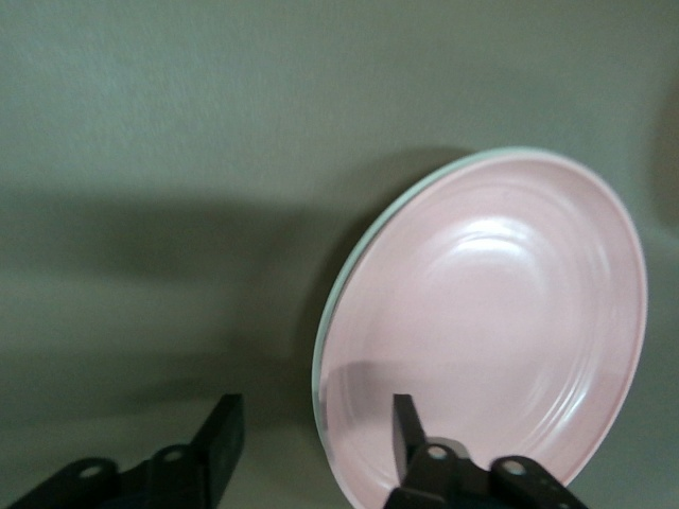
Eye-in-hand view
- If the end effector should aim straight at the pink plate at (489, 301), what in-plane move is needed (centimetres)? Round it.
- right: 9 centimeters, up: 4 centimeters
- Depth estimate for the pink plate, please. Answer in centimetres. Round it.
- 22 centimeters
